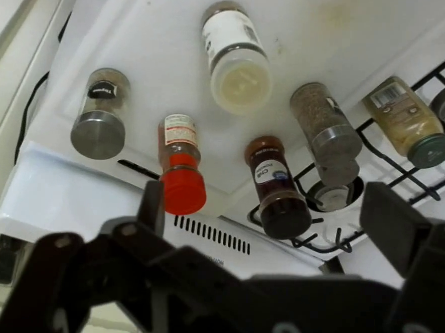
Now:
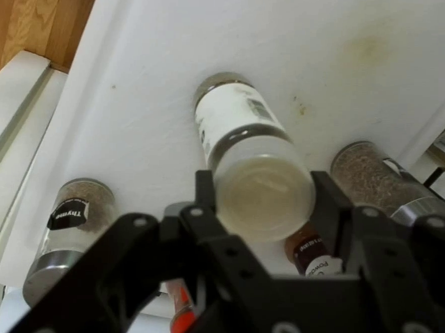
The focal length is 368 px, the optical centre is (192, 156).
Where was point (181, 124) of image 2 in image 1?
[191, 42]
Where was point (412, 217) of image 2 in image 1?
[332, 135]
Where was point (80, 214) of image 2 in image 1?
[111, 91]
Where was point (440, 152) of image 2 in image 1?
[373, 105]
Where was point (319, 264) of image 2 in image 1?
[266, 164]
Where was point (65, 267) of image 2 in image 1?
[100, 120]
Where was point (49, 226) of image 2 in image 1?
[88, 95]
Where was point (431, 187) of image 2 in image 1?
[362, 131]
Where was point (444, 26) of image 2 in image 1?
[393, 8]
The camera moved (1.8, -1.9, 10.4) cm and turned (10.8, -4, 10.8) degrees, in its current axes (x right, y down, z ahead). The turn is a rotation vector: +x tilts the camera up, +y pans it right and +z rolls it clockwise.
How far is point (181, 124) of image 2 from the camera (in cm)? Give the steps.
In image 1: (191, 42)
Lens distortion: small
With the camera's turn undone = (191, 42) rotated by (-10.8, 4, -10.8) degrees = (202, 114)
Disparity in x = 202 − 181 = 21 px
Pixels from centre = 202 − 192 = 10 px
Depth = (focal length × move right − pixels from centre × move ahead) / disparity = (368 × 1.8 − 10 × 10.4) / 21 = (662.4 − 104) / 21 = 558.4 / 21 = 26.6 cm
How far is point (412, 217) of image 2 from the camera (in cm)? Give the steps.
In image 1: (332, 135)
Lens distortion: small
With the camera's turn undone = (332, 135) rotated by (-10.8, 4, -10.8) degrees = (362, 175)
Disparity in x = 362 − 412 = -50 px
Pixels from centre = 362 − 192 = 170 px
Depth = (focal length × move right − pixels from centre × move ahead) / disparity = (368 × 1.8 − 170 × 10.4) / (-50) = (662.4 − 1768) / (-50) = -1105.6 / (-50) = 22.1 cm
